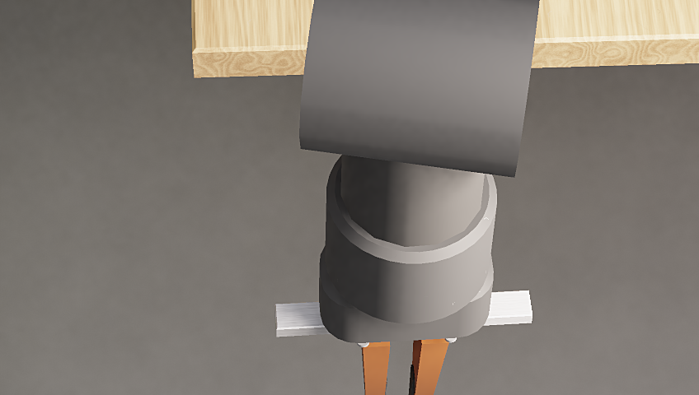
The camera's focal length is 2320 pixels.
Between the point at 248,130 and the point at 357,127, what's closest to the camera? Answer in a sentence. Comparing how far the point at 248,130 and the point at 357,127 are from the camera, the nearer is the point at 357,127.
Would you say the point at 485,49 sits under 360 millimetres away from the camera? no
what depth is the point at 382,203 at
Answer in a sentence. The distance between the lens and the point at 382,203 is 810 millimetres.
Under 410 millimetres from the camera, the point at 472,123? no
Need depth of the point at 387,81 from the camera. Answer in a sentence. Looking through the camera, the point at 387,81 is about 754 millimetres away.
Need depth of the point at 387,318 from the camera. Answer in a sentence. The distance from the camera to the point at 387,318 is 855 millimetres.
